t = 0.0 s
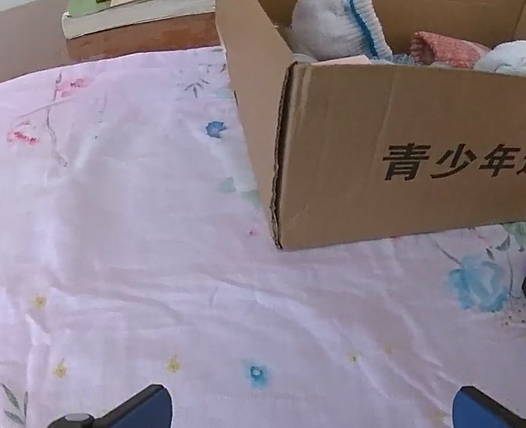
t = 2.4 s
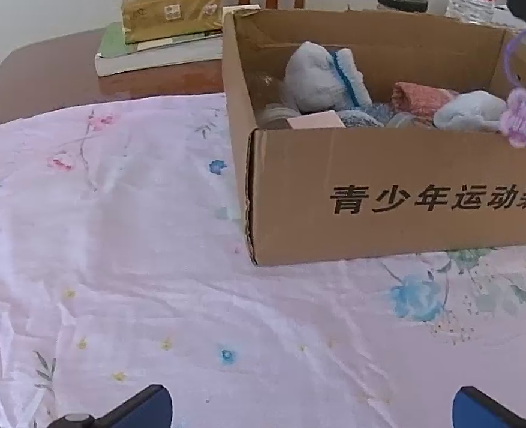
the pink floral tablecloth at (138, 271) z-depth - 29.4 cm
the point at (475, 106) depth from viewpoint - 32.2 cm
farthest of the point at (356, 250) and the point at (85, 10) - The point at (85, 10)
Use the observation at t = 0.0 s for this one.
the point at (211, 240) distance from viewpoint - 23.6 cm
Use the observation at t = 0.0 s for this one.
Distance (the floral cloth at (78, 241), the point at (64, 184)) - 5.3 cm
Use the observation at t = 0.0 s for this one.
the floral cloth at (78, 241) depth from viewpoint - 23.3 cm
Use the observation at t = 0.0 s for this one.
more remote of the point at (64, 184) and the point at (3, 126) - The point at (3, 126)
